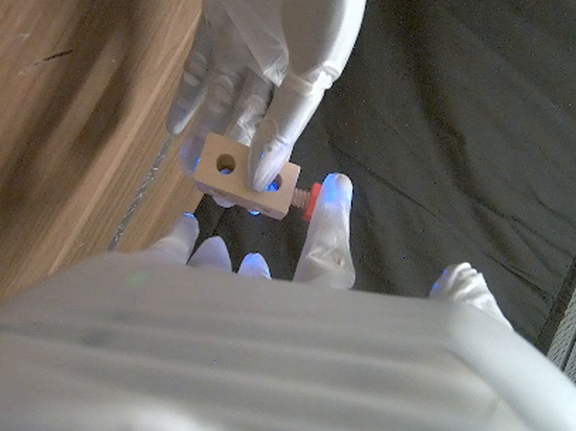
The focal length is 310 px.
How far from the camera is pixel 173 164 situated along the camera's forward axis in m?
0.443

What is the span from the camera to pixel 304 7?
0.157 metres

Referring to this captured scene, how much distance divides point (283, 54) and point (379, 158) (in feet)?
1.818

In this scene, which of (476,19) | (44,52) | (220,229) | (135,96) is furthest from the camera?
(476,19)

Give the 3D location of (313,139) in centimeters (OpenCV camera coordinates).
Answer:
(5.6, -15.4, 69.4)

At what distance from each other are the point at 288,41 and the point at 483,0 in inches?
32.66

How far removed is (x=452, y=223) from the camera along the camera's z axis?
702 millimetres

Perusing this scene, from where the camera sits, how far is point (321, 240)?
0.131 metres

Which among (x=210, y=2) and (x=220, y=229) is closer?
(x=210, y=2)

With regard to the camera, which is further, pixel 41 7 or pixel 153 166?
pixel 153 166

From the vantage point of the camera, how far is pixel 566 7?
761mm

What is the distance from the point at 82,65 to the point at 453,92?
0.742 metres

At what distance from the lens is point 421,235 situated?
69.5 centimetres

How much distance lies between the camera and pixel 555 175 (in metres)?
0.727

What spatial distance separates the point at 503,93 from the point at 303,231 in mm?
553

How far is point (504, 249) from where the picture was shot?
0.706 meters

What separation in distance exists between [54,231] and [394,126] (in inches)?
25.59

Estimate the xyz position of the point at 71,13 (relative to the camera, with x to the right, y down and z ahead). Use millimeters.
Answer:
(-133, -115, 198)

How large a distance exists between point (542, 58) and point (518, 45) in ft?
0.212

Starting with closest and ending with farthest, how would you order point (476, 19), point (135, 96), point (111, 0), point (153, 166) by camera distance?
1. point (111, 0)
2. point (135, 96)
3. point (153, 166)
4. point (476, 19)

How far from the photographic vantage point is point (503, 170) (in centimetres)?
72.0

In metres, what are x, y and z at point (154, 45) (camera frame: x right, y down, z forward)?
(-0.119, -0.140, 0.286)

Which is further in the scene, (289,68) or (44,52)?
(44,52)
